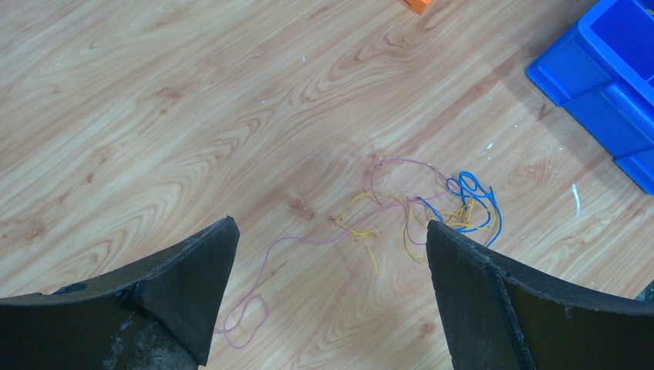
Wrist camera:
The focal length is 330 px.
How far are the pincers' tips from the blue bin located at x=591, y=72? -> 31 cm.
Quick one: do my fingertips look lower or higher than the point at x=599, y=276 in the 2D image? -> Higher.
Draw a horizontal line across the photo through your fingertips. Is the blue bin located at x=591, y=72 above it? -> Yes.
